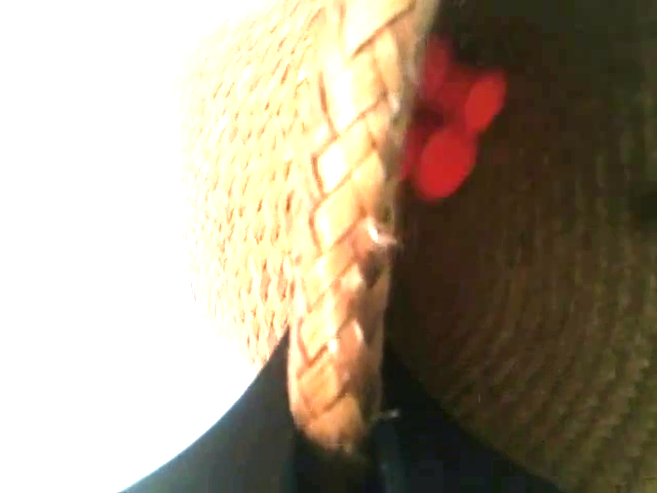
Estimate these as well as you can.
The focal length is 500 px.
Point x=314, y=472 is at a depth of 7 cm.
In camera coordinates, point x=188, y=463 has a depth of 7 cm.
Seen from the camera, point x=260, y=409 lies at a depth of 8 cm.
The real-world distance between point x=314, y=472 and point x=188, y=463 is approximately 2 cm.
